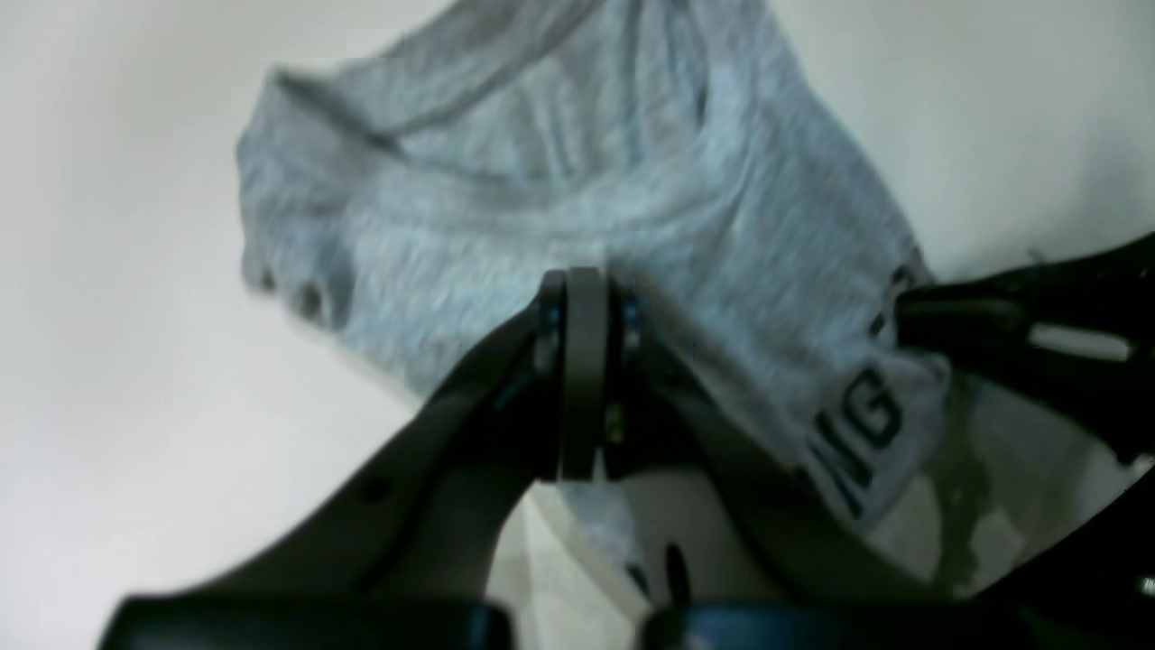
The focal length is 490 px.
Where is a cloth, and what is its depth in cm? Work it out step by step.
Location: (567, 134)
Endpoints: (260, 96), (897, 293)
Span in the image = √((897 - 260)² + (293 - 96)²) = 667 px
Physical span ≈ 25.4 cm
Distance = focal length · physical span / span in the image = 490 · 25.4 / 667 = 18.7 cm
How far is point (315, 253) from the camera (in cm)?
16.4
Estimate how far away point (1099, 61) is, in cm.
25.4
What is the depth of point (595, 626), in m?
0.173
